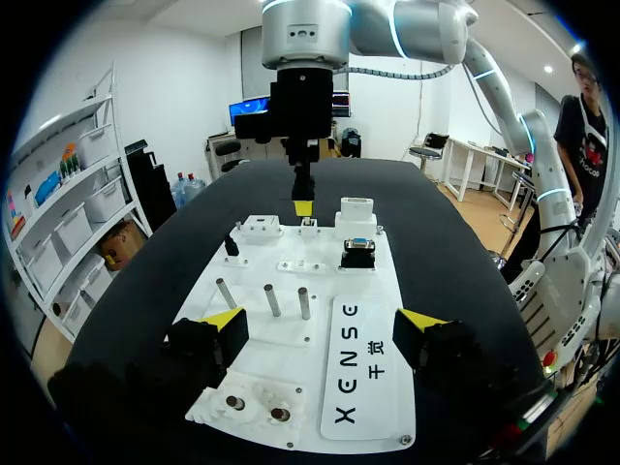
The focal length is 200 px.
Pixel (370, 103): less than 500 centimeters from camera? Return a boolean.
true
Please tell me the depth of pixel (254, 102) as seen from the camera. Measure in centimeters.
Pixel (254, 102) sits about 239.1 centimeters away.
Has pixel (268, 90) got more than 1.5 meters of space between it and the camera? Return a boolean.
true
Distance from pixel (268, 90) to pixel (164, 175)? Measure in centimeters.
It's about 217.1 centimeters.
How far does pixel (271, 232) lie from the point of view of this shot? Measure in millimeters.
Estimated at 306 millimeters.
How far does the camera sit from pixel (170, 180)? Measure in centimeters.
It's roughly 171.9 centimeters from the lens.
